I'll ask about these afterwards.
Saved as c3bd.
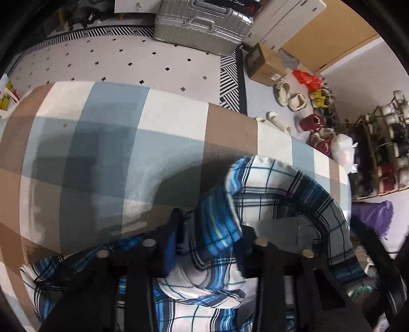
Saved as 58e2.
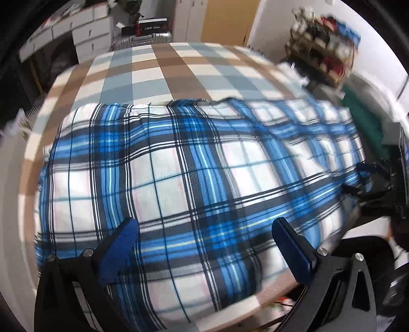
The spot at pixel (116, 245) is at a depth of 7.0 centimetres.
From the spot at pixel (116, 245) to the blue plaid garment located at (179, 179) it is 6.7 centimetres.
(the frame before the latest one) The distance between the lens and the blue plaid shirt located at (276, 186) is 13.5 centimetres.
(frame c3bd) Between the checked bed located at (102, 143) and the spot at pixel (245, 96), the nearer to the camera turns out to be the checked bed located at (102, 143).
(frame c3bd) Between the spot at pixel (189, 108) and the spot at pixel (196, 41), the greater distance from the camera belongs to the spot at pixel (196, 41).
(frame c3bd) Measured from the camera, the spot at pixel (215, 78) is 66.1 centimetres away.
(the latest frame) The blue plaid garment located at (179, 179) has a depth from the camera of 11.9 centimetres.
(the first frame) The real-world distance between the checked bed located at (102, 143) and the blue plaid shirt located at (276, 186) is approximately 15.4 centimetres.
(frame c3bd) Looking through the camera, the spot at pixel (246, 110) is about 69.3 centimetres away.
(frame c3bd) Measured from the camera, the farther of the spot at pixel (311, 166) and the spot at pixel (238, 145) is the spot at pixel (311, 166).
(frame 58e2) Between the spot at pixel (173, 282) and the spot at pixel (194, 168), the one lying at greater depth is the spot at pixel (194, 168).
